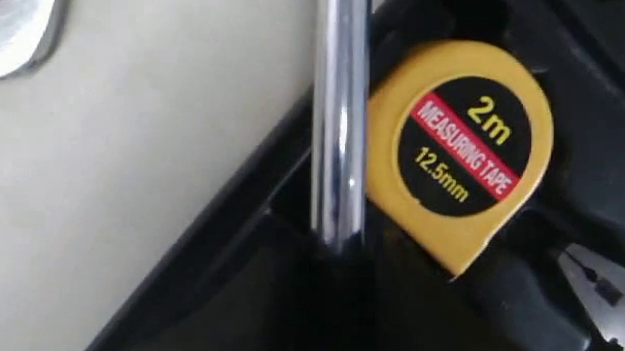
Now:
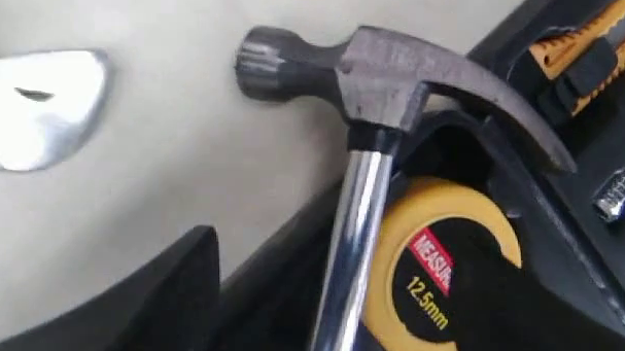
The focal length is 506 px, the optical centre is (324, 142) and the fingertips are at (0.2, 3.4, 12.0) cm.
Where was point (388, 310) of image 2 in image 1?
[398, 186]
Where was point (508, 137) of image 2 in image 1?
out of view
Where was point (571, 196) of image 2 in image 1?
[616, 42]
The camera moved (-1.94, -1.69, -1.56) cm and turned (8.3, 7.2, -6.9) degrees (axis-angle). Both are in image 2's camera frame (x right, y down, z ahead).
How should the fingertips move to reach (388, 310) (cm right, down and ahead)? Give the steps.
In image 1: (398, 186)
Lens distortion: small
Corrected for the turn = (398, 186) rotated by (-8.3, -7.2, 6.9) degrees = (325, 265)
Disparity in x = 325 - 388 = -63 px
Pixels from centre = 325 - 324 = 1 px
Depth = (focal length * move right - pixels from centre * move ahead) / disparity = (506 * (-1.94) - 1 * (-1.56)) / (-63) = (-981.64 - (-1.56)) / (-63) = -980.08 / (-63) = 15.6 cm
Right of the camera = (x - centre x) * depth / focal length = (388 - 324) * 15.6 / 506 = 2.0 cm
Down from the camera = (y - centre y) * depth / focal length = (310 - 142) * 15.6 / 506 = 5.2 cm
Offset = (right, down, depth) - fingertips = (2.0, 5.2, 15.6) - (0.2, 3.4, 12.0) = (1.8, 1.8, 3.6) cm
Would the fingertips close on that exact spot? no
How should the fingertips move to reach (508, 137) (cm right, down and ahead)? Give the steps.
In image 1: out of view, so can't triangulate
Depth by eye ~ 17.1 cm
Right of the camera = (x - centre x) * depth / focal length = (508 - 324) * 17.1 / 506 = 6.2 cm
Down from the camera = (y - centre y) * depth / focal length = (137 - 142) * 17.1 / 506 = -0.2 cm
Offset = (right, down, depth) - fingertips = (6.2, -0.2, 17.1) - (0.2, 3.4, 12.0) = (6.0, -3.6, 5.1) cm
Would the fingertips close on that exact spot? no
